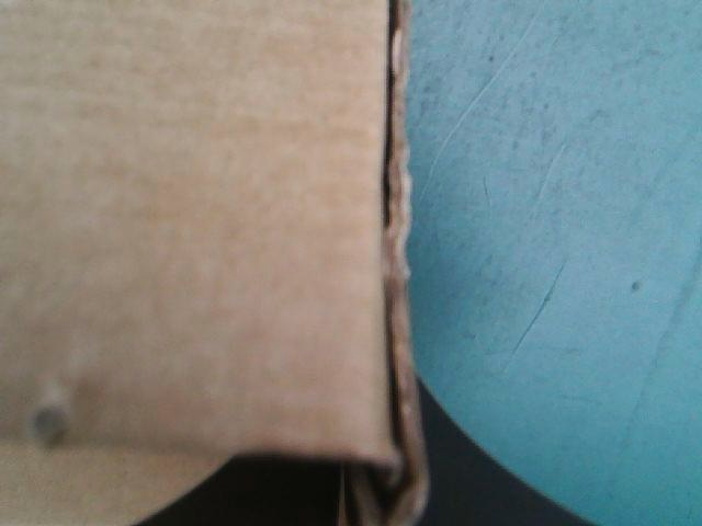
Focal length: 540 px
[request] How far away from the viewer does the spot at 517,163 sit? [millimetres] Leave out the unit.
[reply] 231
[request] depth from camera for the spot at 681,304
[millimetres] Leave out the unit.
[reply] 232
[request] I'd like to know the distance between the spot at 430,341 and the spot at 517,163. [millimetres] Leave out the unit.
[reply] 87
